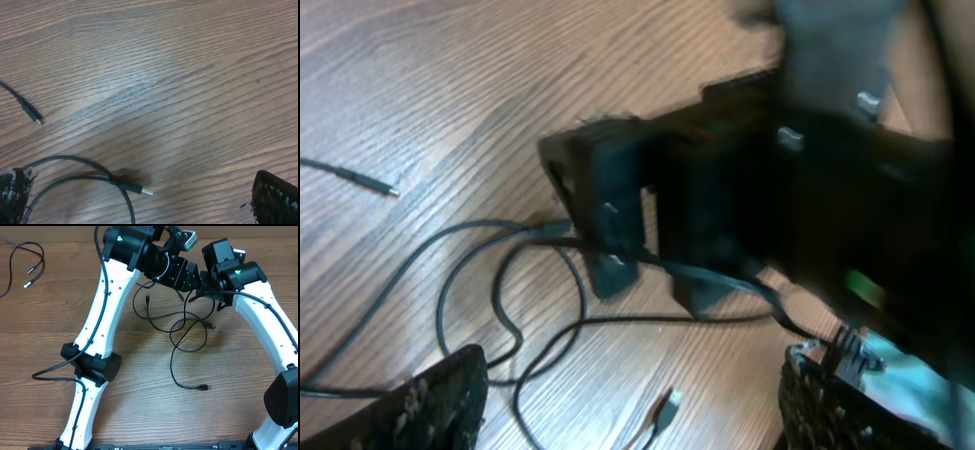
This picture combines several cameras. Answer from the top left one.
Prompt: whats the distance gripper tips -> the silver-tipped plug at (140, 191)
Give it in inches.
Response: Approximately 6.3 inches

